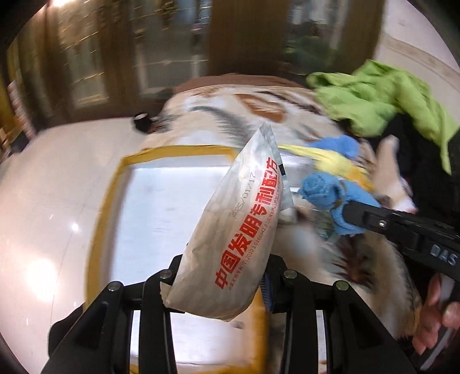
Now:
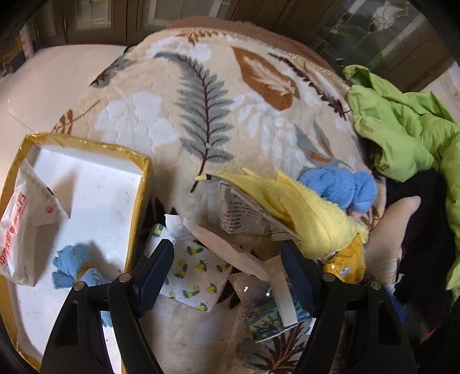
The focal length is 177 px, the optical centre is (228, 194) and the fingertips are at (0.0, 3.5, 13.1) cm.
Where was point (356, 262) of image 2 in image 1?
[362, 181]
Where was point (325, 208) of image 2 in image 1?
[327, 152]
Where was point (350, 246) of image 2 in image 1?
[353, 171]
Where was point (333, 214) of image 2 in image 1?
[330, 153]
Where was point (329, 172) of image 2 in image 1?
[322, 141]
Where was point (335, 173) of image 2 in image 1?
[325, 140]
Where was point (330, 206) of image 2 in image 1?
[330, 151]
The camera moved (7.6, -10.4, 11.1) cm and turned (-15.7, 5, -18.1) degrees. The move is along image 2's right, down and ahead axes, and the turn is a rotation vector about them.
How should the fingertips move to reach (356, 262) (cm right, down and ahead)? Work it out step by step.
Match in image 1: (362, 181)
Lens distortion: too large to triangulate
Estimated depth ≈ 15.0 cm
Right of the camera ≈ 14.5 cm
Down from the camera ≈ 7.7 cm
From the fingertips = (right, down, depth) - fingertips = (14.5, 7.7, 15.0) - (0.0, 3.5, 13.1) = (14.5, 4.2, 1.9) cm
Between the fingers? no
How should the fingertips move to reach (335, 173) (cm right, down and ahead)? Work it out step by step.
Match in image 1: (325, 140)
Lens distortion: too large to triangulate
Estimated depth ≈ 17.7 cm
Right of the camera ≈ 12.5 cm
Down from the camera ≈ -2.4 cm
From the fingertips = (right, down, depth) - fingertips = (12.5, -2.4, 17.7) - (0.0, 3.5, 13.1) = (12.5, -5.9, 4.6) cm
Between the fingers? no
